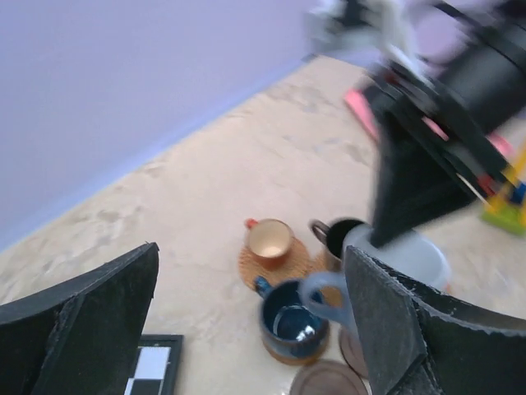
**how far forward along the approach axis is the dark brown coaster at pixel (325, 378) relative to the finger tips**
Counting only the direction the gripper points, the dark brown coaster at pixel (325, 378) is ahead of the jaw tips by 1.1 cm.

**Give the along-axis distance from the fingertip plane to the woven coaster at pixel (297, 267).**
Along the gripper's pointing direction, the woven coaster at pixel (297, 267) lies ahead of the fingertips by 15.9 cm.

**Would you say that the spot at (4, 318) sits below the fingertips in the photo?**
Yes.

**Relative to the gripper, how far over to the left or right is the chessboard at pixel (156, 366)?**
In the left-right direction, the chessboard at pixel (156, 366) is displaced from the claw by 12.6 cm to the left.

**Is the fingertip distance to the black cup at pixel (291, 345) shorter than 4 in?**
no

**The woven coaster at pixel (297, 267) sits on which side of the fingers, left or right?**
Relative to my fingers, the woven coaster at pixel (297, 267) is on my right.

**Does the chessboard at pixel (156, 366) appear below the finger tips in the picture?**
Yes.

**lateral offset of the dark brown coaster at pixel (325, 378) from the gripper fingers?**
The horizontal offset in the image from the tool tip to the dark brown coaster at pixel (325, 378) is 7.5 cm to the right.

